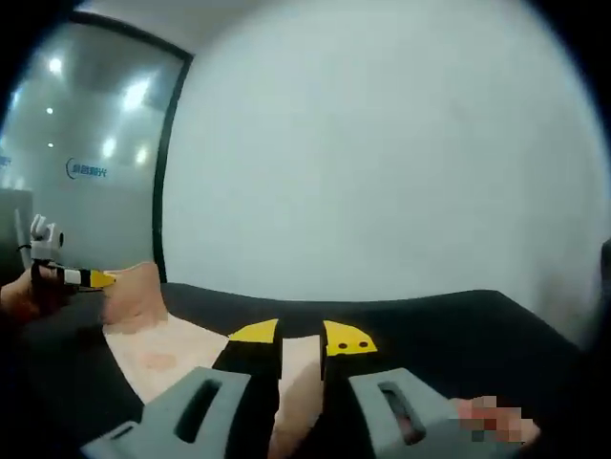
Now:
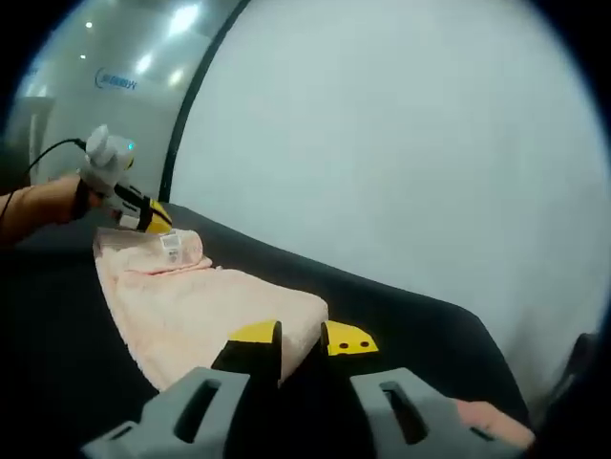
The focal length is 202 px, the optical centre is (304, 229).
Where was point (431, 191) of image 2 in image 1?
[409, 197]
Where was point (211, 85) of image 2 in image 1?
[176, 159]
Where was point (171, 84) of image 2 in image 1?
[139, 166]
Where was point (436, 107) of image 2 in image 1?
[387, 114]
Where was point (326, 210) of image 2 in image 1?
[317, 251]
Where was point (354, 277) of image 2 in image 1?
[364, 304]
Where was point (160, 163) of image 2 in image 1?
[149, 245]
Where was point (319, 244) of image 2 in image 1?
[321, 284]
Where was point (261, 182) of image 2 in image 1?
[248, 242]
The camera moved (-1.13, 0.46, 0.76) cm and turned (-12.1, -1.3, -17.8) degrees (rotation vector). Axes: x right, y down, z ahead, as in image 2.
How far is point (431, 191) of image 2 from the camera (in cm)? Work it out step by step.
In image 1: (409, 197)
Lens distortion: too large to triangulate
Depth by eye ≈ 35.5 cm
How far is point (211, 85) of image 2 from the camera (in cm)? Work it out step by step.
In image 1: (176, 159)
Lens distortion: too large to triangulate
Depth by eye ≈ 70.1 cm
